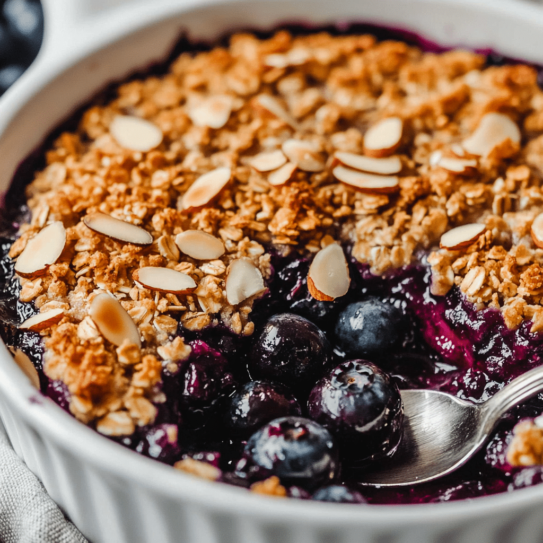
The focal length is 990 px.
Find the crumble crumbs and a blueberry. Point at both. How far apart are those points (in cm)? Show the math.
Crumble crumbs: at (198, 469), depth ≈ 16.0 cm
Blueberry: at (359, 410), depth ≈ 16.9 cm
Offset across the image ≈ 2.8 cm
Depth offset = 16.9 - 16.0 = 0.9 cm
Distance = √(offset across the image² + depth offset²) = √(2.8² + 0.9²) = 2.9 cm
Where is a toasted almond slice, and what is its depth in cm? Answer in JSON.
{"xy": [117, 228], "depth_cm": 19.4}
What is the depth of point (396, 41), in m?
0.26
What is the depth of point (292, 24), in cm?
25.7
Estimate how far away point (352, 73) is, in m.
0.24
